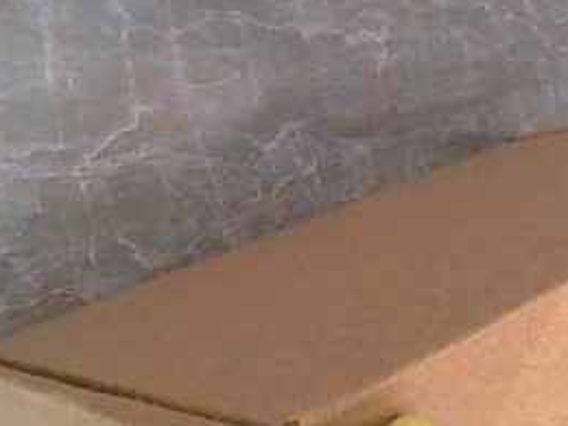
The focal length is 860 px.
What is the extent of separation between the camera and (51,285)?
0.21 meters

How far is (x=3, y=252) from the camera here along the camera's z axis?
0.21 metres

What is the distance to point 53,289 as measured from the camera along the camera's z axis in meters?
0.21

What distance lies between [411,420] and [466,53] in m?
0.22

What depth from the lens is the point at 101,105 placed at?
219 mm

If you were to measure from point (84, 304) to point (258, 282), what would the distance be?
0.07m

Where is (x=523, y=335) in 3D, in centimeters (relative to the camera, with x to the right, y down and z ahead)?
(3.0, 1.5, 10.7)

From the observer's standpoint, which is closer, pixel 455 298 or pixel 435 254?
pixel 455 298

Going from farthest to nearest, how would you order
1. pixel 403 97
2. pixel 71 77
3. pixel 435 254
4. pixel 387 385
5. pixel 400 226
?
1. pixel 403 97
2. pixel 71 77
3. pixel 400 226
4. pixel 435 254
5. pixel 387 385

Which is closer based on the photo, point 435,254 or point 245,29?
point 435,254

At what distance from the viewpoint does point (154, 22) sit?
0.742ft

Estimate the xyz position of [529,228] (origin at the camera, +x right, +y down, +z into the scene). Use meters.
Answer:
(0.043, 0.003, 0.150)

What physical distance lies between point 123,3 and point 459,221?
0.349 ft

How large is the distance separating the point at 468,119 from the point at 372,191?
0.160 ft

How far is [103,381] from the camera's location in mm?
128

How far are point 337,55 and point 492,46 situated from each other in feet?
0.22

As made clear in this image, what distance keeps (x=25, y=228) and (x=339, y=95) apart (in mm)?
103

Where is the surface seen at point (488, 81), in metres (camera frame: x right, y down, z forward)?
(0.071, -0.045, 0.295)

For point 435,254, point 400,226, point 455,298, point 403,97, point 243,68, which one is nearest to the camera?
point 455,298

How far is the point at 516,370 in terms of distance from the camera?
0.351 ft

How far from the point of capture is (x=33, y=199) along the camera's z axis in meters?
0.21

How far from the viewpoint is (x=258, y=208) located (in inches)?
9.70

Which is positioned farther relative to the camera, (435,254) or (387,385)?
(435,254)
